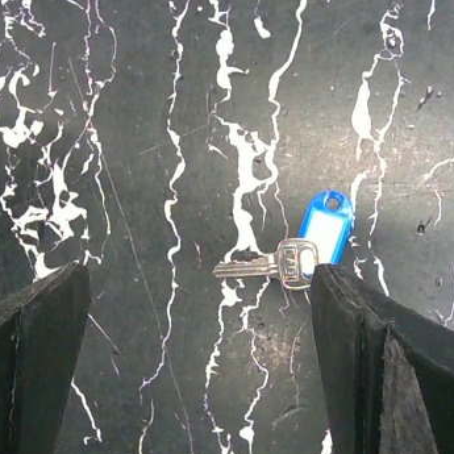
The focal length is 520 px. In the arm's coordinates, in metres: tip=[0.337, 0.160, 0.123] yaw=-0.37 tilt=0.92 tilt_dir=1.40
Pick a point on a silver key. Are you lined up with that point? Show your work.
Silver key: at (295, 258)
Spot straight below the gripper: (259, 251)
Error right in the picture ≈ 0.017 m
Error up in the picture ≈ -0.003 m
Picture right, in the arm's axes = (cos(yaw), sin(yaw)) = (cos(-0.37), sin(-0.37)) = (0.932, -0.362)
Picture up, in the arm's axes = (-sin(yaw), cos(yaw)) = (0.362, 0.932)
Move = error right × picture right + error up × picture up = 0.017 × (0.932, -0.362) + (-0.003) × (0.362, 0.932) = (0.015, -0.009) m
Target = tip + move = (0.337, 0.160) + (0.015, -0.009) = (0.352, 0.151) m
Length of the move = √(0.015² + (-0.009)²) = 0.017 m
Lined up (within 0.02 m)? 0.017 < 0.02, so yes
